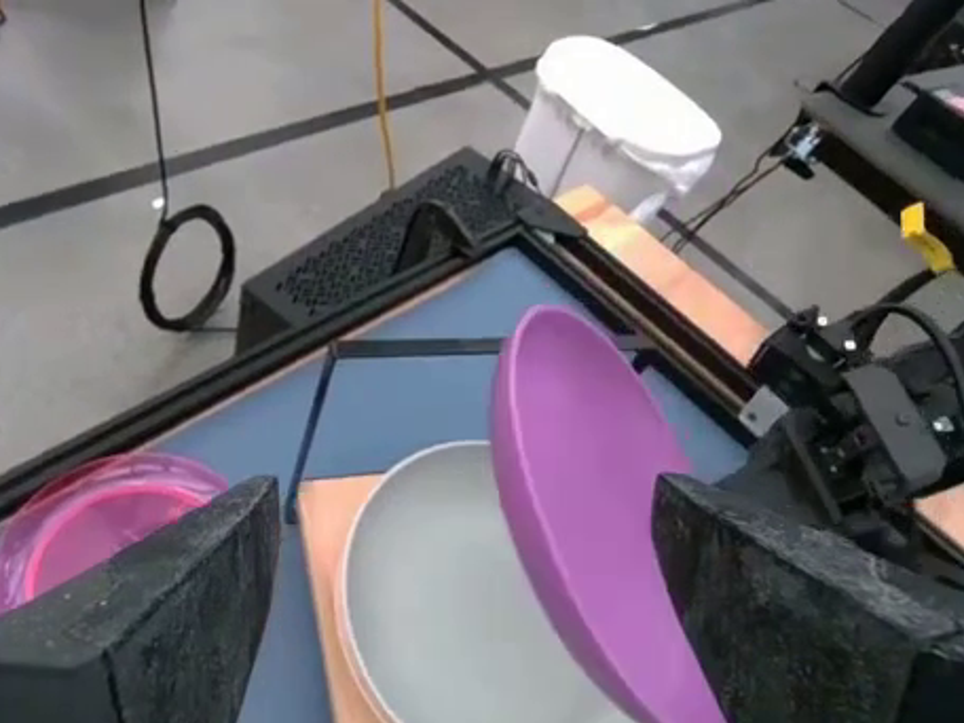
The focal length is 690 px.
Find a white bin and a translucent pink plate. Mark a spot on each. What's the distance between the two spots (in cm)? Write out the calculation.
White bin: at (618, 136), depth ≈ 143.2 cm
Translucent pink plate: at (102, 508), depth ≈ 44.2 cm
Gap across the image ≈ 86.8 cm
Depth gap = 143.2 - 44.2 = 99.0 cm
Distance = sqrt(gap across the image^2 + depth gap^2) = sqrt(86.8^2 + 99.0^2) = 131.7 cm
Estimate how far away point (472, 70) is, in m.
2.716
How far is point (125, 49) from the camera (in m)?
2.249
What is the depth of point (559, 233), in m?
0.725
